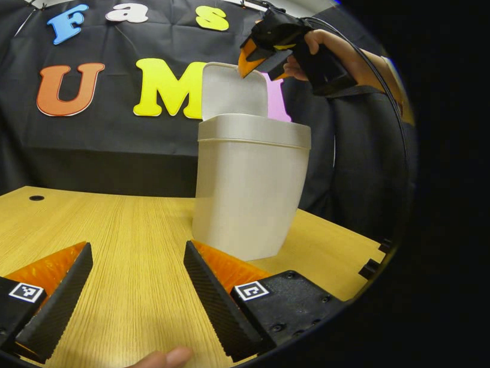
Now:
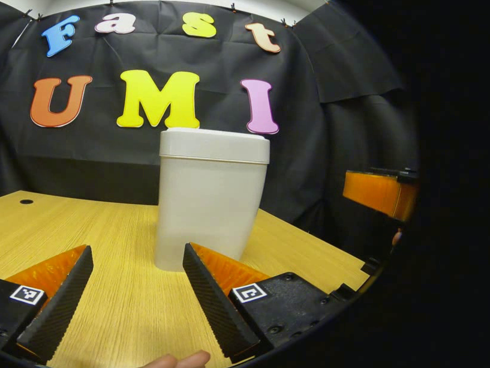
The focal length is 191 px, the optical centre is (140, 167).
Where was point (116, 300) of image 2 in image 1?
[176, 303]
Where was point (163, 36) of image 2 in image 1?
[177, 27]
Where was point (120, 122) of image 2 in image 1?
[137, 110]
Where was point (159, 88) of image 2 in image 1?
[177, 77]
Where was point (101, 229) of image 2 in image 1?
[129, 225]
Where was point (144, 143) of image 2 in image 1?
[162, 132]
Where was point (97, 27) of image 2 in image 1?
[108, 15]
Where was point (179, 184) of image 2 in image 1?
[236, 169]
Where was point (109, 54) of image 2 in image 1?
[122, 42]
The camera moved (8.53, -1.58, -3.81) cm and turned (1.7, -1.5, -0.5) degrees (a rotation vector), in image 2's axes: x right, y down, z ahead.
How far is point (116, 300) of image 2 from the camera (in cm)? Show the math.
In image 1: (176, 303)
Lens distortion: too large to triangulate
Depth by eye ≈ 21.7 cm
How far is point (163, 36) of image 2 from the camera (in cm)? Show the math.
In image 1: (177, 27)
Lens distortion: too large to triangulate
Depth by eye ≈ 73.6 cm
